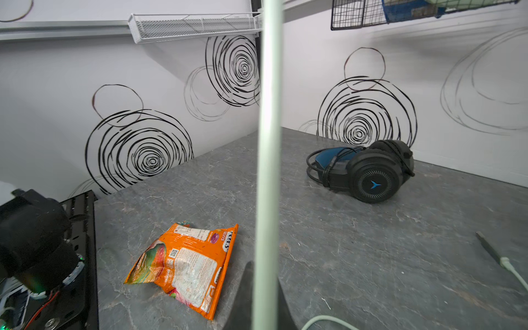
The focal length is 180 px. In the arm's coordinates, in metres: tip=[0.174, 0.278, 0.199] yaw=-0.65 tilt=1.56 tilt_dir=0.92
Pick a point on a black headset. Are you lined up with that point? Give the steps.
Black headset: at (368, 171)
Going straight down, the gripper lands: below the image
Offset right in the image ~ 0.202 m
Offset up in the image ~ 0.242 m
Image right, in the arm's axes = (cos(yaw), sin(yaw)) = (cos(-0.65), sin(-0.65)) = (0.796, -0.605)
Image up, in the arm's axes = (-sin(yaw), cos(yaw)) = (0.605, 0.796)
Move = offset right * image right + offset up * image up = 0.202 * (0.796, -0.605) + 0.242 * (0.605, 0.796) = (0.307, 0.070) m
New position = tip + move = (0.174, 0.278) + (0.307, 0.070) = (0.481, 0.348) m
Length of the move = sqrt(0.307**2 + 0.070**2) = 0.315 m
Lined up (within 0.02 m)? 0.315 >= 0.02, so no
